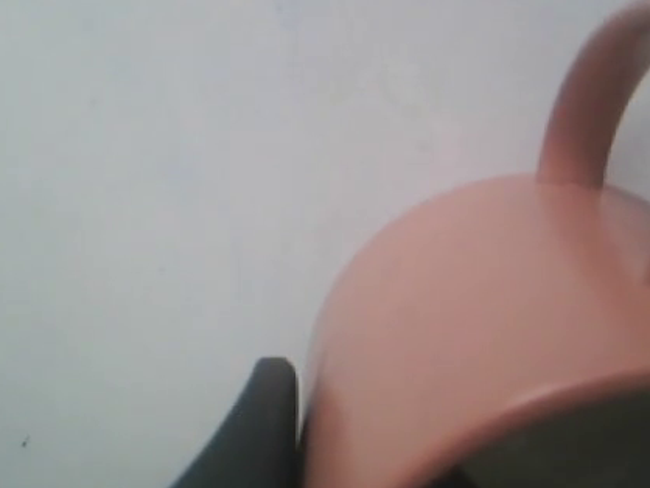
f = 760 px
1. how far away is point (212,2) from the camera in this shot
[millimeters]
about 159 mm
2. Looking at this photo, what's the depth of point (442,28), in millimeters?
about 158 mm
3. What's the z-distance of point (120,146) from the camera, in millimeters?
about 166 mm
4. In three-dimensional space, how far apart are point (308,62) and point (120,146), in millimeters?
about 44 mm
